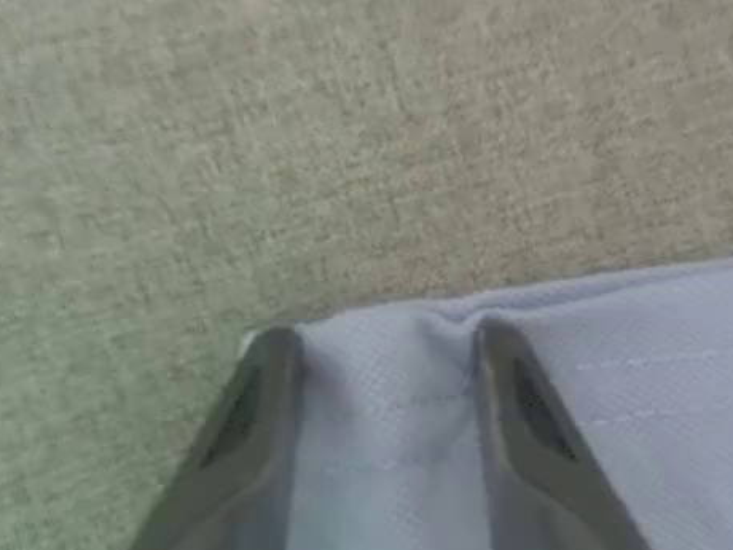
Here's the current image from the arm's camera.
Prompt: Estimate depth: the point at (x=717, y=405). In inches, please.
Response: 3.8 inches.

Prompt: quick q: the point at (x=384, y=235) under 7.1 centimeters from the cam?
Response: No.

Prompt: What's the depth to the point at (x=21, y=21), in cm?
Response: 8.7 centimeters.

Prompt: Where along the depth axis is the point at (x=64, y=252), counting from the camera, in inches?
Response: 3.5 inches.

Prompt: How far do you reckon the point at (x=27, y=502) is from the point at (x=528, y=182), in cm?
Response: 6.7 centimeters.

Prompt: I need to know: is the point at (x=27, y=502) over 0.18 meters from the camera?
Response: No.

